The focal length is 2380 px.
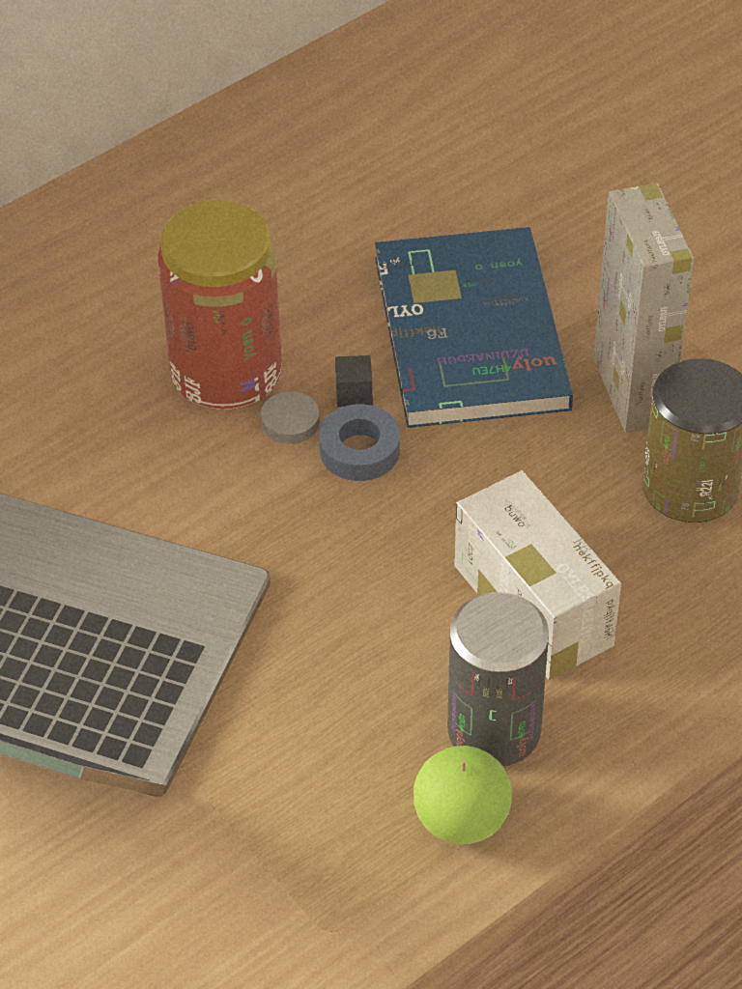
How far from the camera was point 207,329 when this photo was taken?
1.806 metres

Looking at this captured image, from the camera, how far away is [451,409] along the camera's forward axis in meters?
1.861

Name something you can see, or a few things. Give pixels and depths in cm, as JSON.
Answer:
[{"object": "box", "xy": [640, 299], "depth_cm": 174.7}, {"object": "can", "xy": [498, 675], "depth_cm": 157.4}]

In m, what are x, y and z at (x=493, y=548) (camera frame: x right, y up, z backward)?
(0.087, -0.038, -1.696)

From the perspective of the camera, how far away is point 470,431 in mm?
1864

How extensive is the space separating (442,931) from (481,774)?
4.22 inches

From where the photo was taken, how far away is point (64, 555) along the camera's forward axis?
69.79 inches

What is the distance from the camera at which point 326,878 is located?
160.7 cm

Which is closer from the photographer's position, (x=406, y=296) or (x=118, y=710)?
(x=118, y=710)

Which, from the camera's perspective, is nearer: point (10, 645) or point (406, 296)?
point (10, 645)

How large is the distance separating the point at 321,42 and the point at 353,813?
2.712 feet

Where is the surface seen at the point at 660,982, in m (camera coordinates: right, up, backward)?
(0.286, -0.483, -2.357)

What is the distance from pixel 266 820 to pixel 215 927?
0.291 ft

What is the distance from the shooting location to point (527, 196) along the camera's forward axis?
2.036 meters

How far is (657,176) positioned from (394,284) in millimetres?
272

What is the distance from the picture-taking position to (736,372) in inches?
68.98

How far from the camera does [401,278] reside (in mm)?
1947
